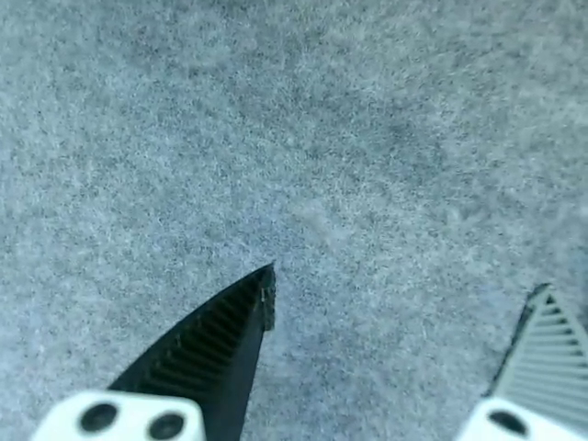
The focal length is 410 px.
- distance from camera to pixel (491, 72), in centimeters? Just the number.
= 15.2
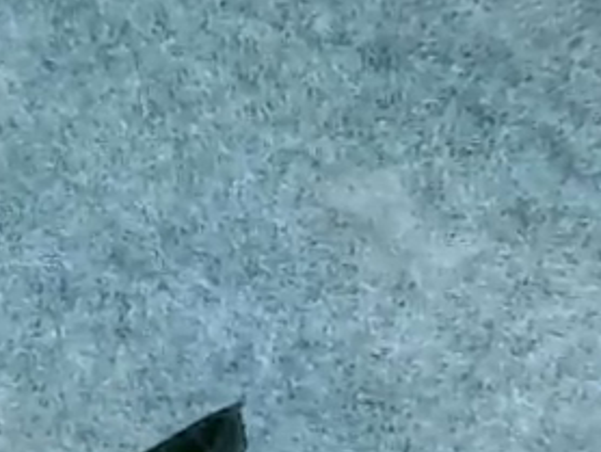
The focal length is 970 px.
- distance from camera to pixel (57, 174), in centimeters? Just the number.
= 17.0
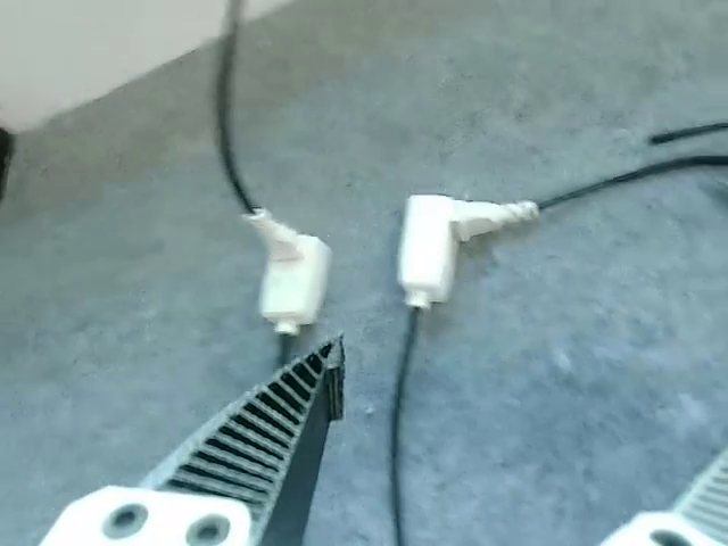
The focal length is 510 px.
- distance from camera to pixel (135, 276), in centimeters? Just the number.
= 36.8
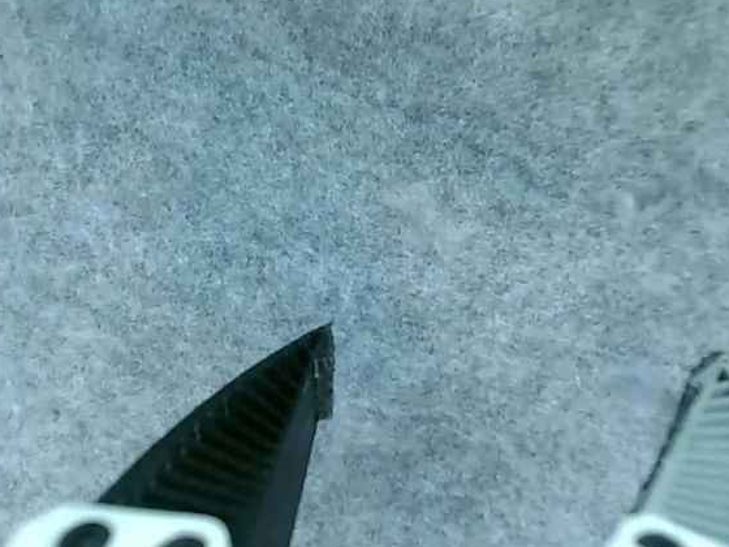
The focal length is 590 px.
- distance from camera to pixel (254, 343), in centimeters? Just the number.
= 17.5
